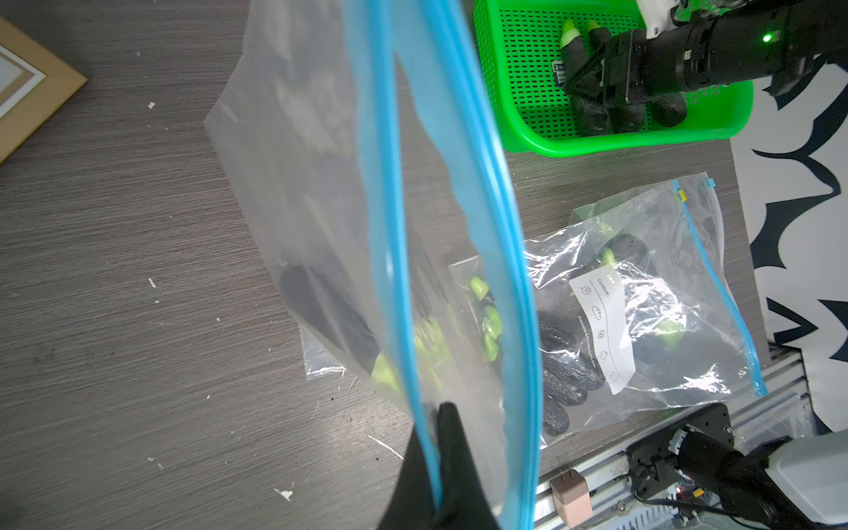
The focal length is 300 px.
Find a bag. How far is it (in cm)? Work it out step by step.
Pixel: (649, 343)
Opposite edges: (606, 209), (652, 409)
Size in pixels = √((652 - 606)² + (409 - 209)²) = 205 px
Physical size ≈ 24.5 cm
Distance = focal length · physical size / size in pixels = 300 · 24.5 / 205 = 35.9 cm
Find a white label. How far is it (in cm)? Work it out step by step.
Pixel: (599, 289)
Opposite edges: (591, 271), (630, 378)
Size in pixels = √((630 - 591)² + (378 - 271)²) = 114 px
Physical size ≈ 13.2 cm
Distance = focal length · physical size / size in pixels = 300 · 13.2 / 114 = 34.7 cm
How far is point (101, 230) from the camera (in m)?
0.277
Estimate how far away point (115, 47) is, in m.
0.286
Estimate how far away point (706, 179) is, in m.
0.478
